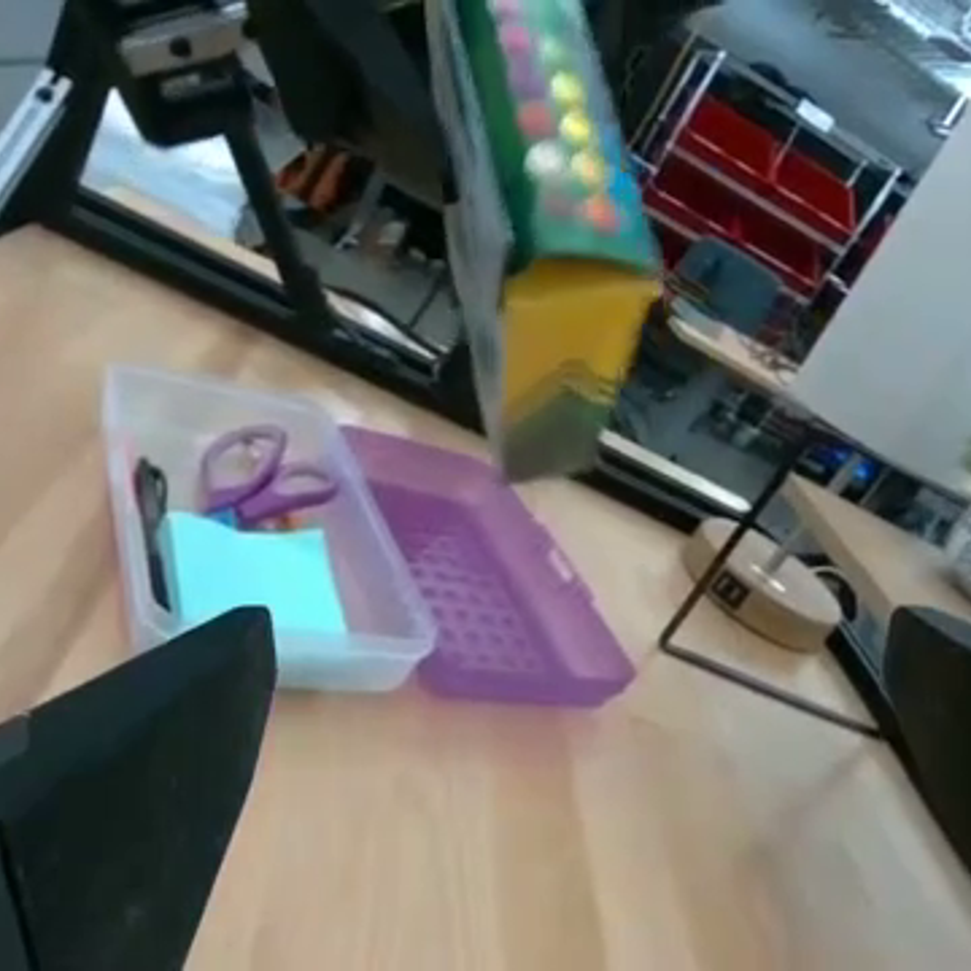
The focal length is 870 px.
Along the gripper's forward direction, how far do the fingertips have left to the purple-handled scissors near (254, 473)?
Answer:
13.8 inches
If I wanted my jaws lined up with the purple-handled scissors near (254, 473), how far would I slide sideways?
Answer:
5.6 inches left
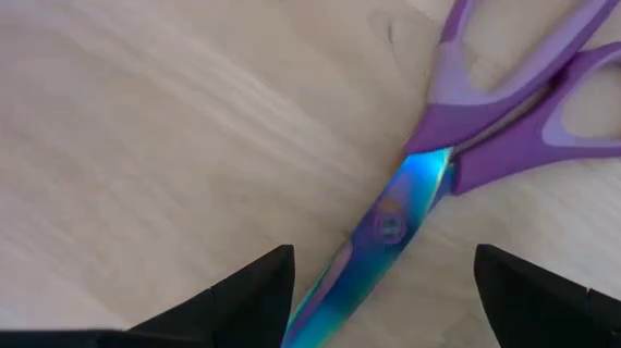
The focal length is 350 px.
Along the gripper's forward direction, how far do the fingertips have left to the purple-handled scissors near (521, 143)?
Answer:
0.4 inches
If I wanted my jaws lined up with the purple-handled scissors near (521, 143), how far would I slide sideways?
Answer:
1.6 inches right
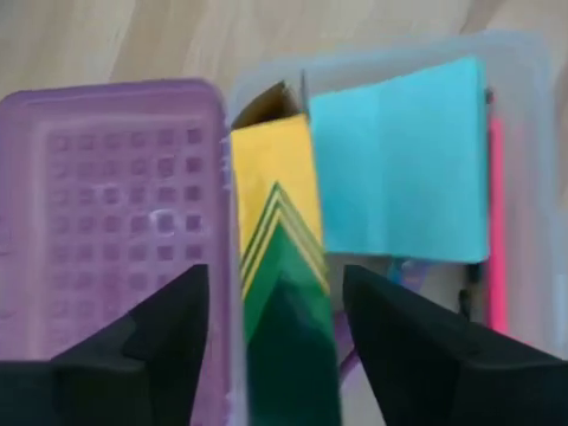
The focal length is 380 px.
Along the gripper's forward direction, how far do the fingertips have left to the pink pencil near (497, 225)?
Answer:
2.5 inches
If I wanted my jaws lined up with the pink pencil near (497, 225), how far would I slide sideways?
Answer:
4.1 inches right
